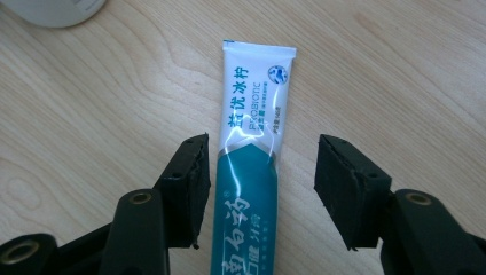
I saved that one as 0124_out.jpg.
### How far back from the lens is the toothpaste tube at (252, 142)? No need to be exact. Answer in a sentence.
In this image, the depth of the toothpaste tube at (252, 142) is roughly 14cm.

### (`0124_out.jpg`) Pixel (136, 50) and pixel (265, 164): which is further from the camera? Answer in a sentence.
For pixel (136, 50) versus pixel (265, 164), the deeper object is pixel (136, 50).

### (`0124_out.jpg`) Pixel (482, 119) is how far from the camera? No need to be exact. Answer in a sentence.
The camera sees pixel (482, 119) at a depth of 16cm.

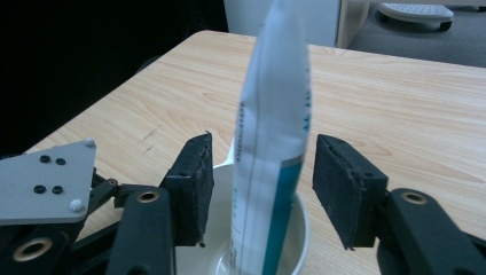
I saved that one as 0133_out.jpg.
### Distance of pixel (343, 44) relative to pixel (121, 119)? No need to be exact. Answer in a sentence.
The segment joining pixel (121, 119) and pixel (343, 44) has a length of 136cm.

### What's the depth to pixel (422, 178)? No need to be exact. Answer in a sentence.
Pixel (422, 178) appears at a camera distance of 23cm.

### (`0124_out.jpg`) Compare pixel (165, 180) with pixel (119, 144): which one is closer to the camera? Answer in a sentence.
Between pixel (165, 180) and pixel (119, 144), the one closer to the camera is pixel (165, 180).

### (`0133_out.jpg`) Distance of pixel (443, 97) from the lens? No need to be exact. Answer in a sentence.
Pixel (443, 97) has a depth from the camera of 29cm.

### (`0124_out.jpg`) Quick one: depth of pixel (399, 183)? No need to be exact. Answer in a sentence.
The scene depth at pixel (399, 183) is 15cm.

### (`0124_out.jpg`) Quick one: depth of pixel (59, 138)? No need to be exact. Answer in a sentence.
The scene depth at pixel (59, 138) is 15cm.

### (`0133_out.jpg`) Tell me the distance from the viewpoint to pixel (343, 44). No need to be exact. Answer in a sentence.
Judging by eye, pixel (343, 44) is 139cm from the camera.

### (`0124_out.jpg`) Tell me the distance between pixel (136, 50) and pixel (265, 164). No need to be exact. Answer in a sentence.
The distance of pixel (136, 50) from pixel (265, 164) is about 11cm.

